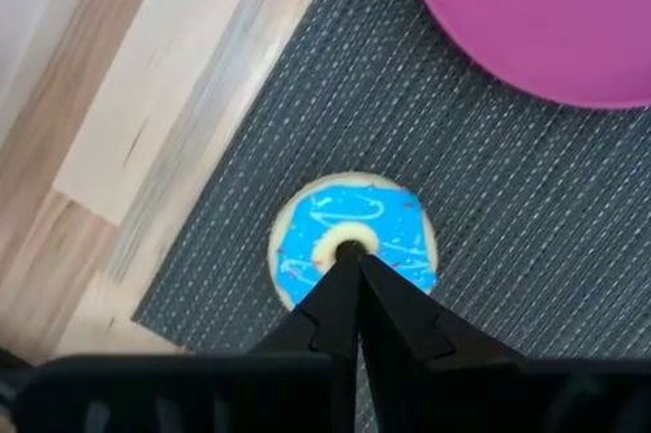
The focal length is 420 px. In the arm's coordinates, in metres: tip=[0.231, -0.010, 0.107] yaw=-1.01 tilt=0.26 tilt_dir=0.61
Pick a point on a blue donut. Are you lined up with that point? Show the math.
Blue donut: at (350, 237)
Spot straight below the gripper: (347, 227)
Gap right in the picture ≈ 0.002 m
Gap up in the picture ≈ -0.005 m
Picture right, in the arm's axes = (cos(yaw), sin(yaw)) = (cos(-1.01), sin(-1.01)) = (0.532, -0.847)
Picture up, in the arm's axes = (-sin(yaw), cos(yaw)) = (0.847, 0.532)
Move = gap right * picture right + gap up * picture up = 0.002 * (0.532, -0.847) + (-0.005) * (0.847, 0.532) = (-0.003, -0.004) m
Goal = tip + move = (0.231, -0.010) + (-0.003, -0.004) = (0.228, -0.014) m
Length of the move = sqrt((-0.003)^2 + (-0.004)^2) = 0.005 m
Lined up (within 0.02 m)? 0.005 < 0.02, so yes
